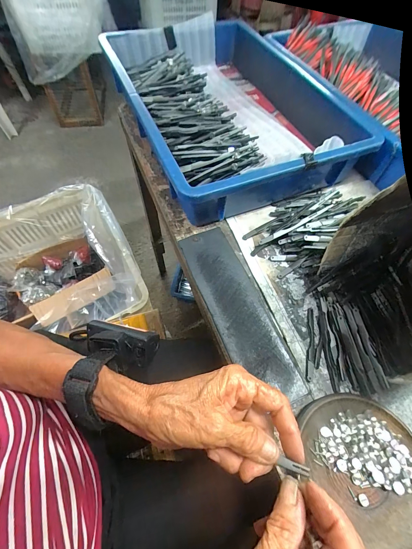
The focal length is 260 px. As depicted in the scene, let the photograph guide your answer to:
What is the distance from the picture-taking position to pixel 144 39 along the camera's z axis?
44.4 cm

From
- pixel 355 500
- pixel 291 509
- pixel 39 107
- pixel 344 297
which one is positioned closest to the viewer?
pixel 291 509

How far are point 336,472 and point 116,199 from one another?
122.0 centimetres

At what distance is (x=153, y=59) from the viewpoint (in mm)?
458

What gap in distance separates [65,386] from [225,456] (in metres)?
0.133

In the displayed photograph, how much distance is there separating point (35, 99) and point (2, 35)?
0.267m

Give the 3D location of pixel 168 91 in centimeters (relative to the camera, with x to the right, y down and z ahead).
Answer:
(-5.5, -26.9, 38.6)

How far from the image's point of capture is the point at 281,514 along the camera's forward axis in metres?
0.164

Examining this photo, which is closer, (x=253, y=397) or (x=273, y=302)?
(x=253, y=397)

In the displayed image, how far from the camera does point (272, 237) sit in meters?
0.328

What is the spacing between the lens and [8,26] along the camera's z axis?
3.237ft

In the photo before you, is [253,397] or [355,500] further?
[355,500]

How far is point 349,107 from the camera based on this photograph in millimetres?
409

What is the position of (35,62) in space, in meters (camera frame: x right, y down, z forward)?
(-0.670, -0.834, 1.036)

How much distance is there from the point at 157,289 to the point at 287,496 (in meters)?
0.856

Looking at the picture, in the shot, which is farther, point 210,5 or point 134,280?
point 210,5

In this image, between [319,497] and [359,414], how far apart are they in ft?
0.364

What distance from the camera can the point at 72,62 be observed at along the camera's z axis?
1.109 meters

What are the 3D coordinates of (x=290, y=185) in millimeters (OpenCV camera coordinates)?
(114, -120, 355)

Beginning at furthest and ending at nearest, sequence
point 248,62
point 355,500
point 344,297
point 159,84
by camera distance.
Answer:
1. point 248,62
2. point 159,84
3. point 344,297
4. point 355,500

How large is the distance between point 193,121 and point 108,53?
0.698 feet

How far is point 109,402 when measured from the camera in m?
0.200

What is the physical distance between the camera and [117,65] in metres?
0.410
